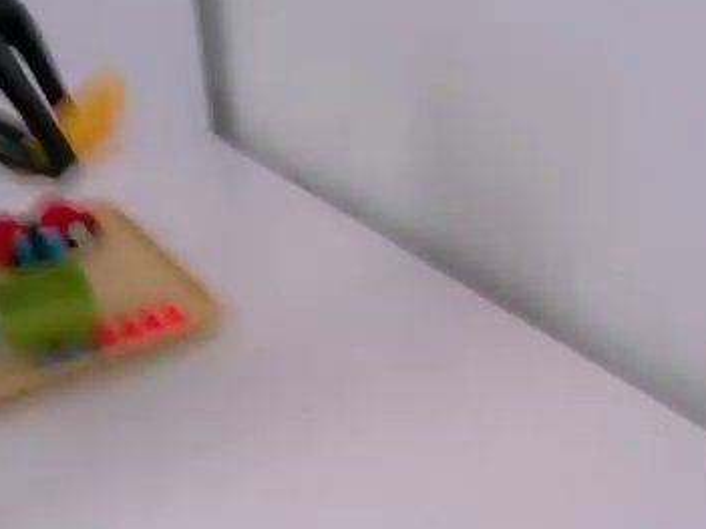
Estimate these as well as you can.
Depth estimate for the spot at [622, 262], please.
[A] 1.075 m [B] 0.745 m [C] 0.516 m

[C]

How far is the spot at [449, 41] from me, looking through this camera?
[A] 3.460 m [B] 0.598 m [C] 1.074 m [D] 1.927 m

[B]

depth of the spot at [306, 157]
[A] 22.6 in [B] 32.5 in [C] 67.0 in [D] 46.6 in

[B]

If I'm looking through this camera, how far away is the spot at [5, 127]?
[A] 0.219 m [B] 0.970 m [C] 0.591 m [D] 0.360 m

[D]

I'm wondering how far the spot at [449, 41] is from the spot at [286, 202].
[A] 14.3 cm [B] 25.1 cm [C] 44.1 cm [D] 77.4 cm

[B]

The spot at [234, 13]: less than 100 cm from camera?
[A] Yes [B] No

[A]

